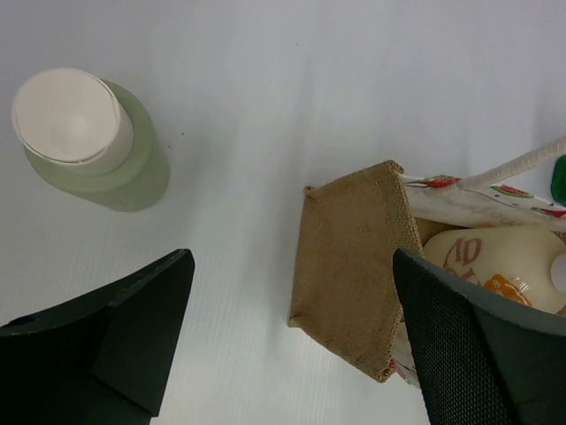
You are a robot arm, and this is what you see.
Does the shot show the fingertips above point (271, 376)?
yep
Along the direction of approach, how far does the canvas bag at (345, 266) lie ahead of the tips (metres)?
0.068 m
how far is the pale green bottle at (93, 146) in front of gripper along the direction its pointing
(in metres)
0.048 m
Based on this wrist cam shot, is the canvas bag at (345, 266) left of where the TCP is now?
nope
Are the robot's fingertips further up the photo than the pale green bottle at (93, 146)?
nope
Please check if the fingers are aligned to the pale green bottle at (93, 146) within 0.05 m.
nope
